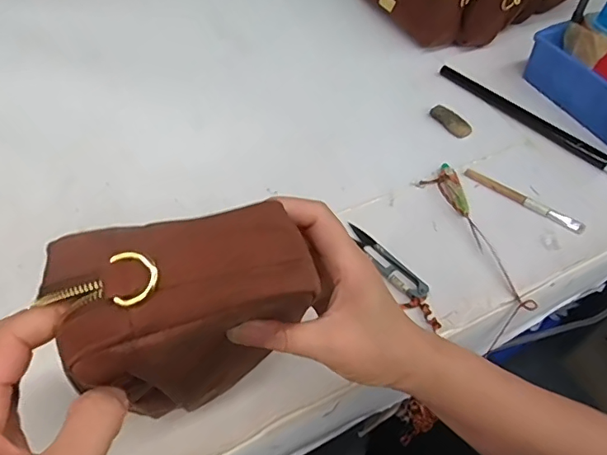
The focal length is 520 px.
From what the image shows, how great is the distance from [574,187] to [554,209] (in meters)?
0.051

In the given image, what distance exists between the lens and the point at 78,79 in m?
0.624

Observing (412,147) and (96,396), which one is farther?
(412,147)

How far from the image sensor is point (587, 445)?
0.330 meters

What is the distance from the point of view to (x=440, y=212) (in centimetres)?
50.8

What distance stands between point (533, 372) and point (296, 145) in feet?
2.805

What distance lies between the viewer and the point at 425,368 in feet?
0.998

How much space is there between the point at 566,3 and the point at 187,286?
0.834 metres

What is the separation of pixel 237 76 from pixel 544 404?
0.494 meters

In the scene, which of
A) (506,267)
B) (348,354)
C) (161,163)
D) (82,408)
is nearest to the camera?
(82,408)

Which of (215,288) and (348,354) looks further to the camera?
(348,354)

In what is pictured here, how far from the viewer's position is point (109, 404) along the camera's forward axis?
22.3 cm

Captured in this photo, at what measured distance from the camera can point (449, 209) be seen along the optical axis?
507 millimetres

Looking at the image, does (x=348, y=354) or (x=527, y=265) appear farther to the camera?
(x=527, y=265)

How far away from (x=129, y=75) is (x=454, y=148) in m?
0.394

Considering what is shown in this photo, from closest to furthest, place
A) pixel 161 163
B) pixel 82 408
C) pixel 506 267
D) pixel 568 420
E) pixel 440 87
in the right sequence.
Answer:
pixel 82 408, pixel 568 420, pixel 506 267, pixel 161 163, pixel 440 87

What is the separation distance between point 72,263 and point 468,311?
12.88 inches

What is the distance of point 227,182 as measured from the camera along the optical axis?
1.749 ft

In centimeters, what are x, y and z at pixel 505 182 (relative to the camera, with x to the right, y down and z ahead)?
(21.5, -4.8, 53.8)

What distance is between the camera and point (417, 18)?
69.2 cm

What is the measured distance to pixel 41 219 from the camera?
1.601 feet

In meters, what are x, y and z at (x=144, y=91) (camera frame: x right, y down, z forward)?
(-0.183, -0.157, 0.614)

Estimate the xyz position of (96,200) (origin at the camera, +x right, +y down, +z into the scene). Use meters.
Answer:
(-0.197, -0.026, 0.507)
